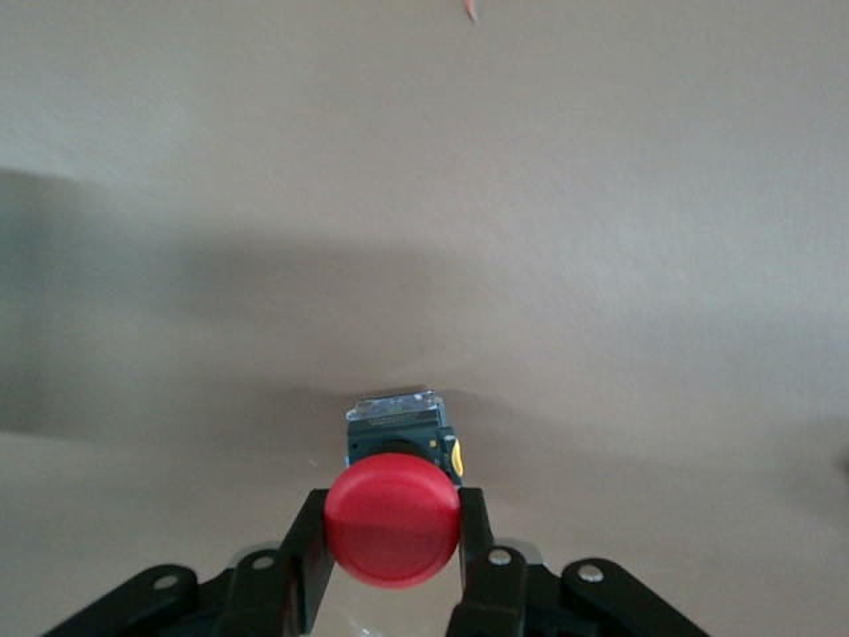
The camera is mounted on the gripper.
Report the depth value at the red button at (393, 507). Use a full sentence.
Looking through the camera, the red button at (393, 507) is about 13.7 cm away.
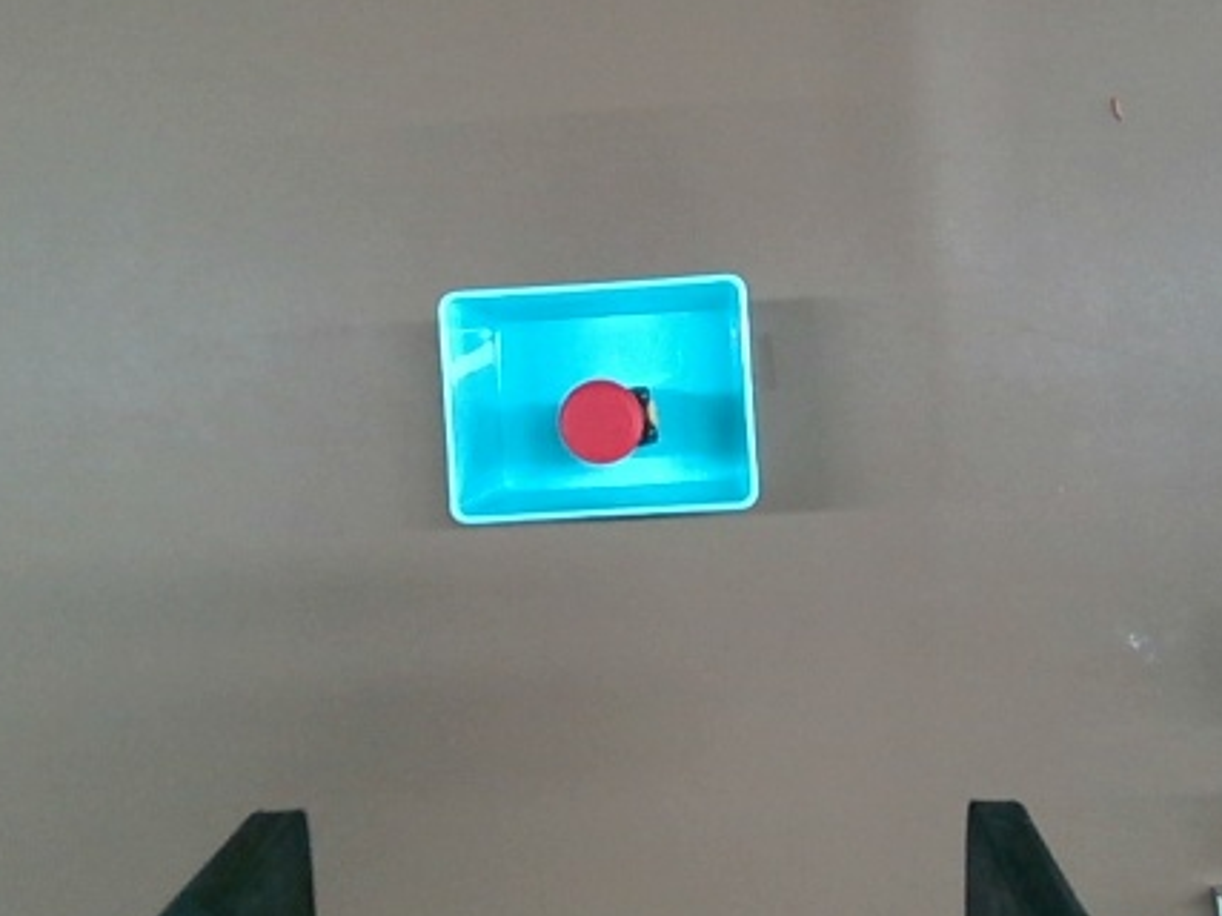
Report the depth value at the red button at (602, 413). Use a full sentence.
Looking through the camera, the red button at (602, 413) is about 50.8 cm away.
